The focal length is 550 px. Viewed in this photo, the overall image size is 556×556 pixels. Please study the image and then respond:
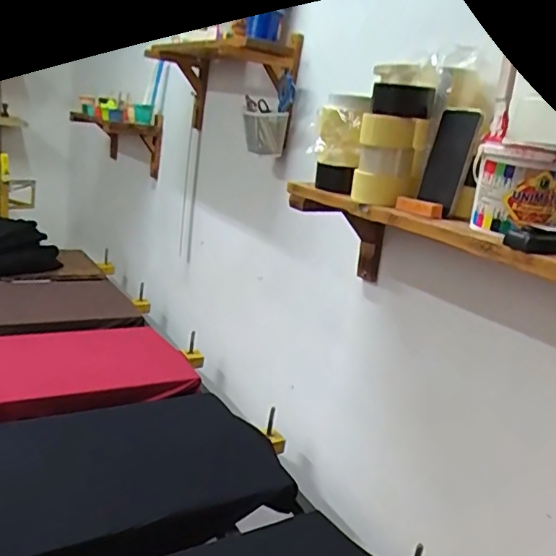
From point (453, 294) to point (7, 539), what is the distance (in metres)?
1.14

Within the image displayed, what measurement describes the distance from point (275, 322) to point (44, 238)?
139.0 centimetres

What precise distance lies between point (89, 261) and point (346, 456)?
1.77 m

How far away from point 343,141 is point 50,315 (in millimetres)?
1731

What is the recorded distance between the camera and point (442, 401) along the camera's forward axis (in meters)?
1.23

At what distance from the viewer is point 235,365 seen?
1.71 metres

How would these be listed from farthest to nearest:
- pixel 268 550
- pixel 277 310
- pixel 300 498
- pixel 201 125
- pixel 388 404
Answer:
pixel 201 125 > pixel 277 310 > pixel 388 404 > pixel 300 498 > pixel 268 550

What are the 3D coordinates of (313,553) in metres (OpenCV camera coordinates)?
(0.063, 0.489, 0.979)

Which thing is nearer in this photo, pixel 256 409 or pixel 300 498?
pixel 300 498

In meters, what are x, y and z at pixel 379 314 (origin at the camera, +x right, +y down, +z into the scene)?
(0.239, 0.086, 1.301)

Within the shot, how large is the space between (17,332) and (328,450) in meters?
0.97

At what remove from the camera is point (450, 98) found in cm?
93.2

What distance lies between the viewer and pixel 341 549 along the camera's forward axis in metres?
0.99

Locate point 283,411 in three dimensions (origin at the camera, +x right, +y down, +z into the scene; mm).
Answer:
(15, 371, 1537)

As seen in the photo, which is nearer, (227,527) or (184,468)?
(227,527)

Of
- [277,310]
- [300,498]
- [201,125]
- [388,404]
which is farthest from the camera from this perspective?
[201,125]

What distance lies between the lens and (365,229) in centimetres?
119.5

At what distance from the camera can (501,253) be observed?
0.70 m

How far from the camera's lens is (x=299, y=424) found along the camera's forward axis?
1.49 m

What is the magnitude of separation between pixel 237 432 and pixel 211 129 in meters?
1.20

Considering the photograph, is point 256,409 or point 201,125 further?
point 201,125

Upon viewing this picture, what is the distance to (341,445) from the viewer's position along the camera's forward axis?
4.614 feet

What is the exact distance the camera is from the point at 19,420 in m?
1.22
